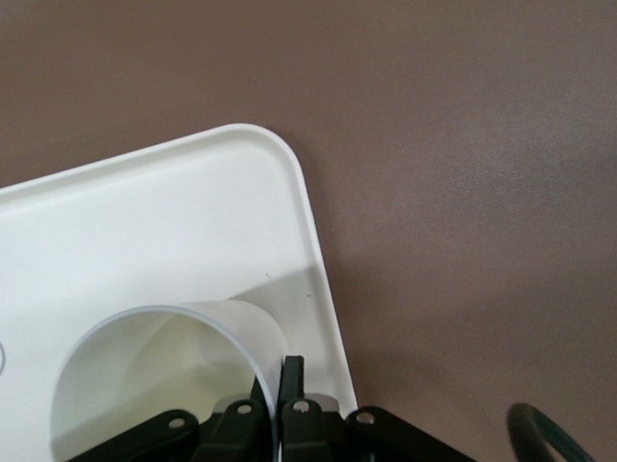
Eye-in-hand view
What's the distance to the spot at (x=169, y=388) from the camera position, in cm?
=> The estimated depth of the spot at (x=169, y=388) from the camera is 18.8 centimeters.
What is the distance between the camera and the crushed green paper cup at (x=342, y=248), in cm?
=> I can't spot any crushed green paper cup.
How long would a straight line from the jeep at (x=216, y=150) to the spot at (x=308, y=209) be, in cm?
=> This photo doesn't show any jeep.
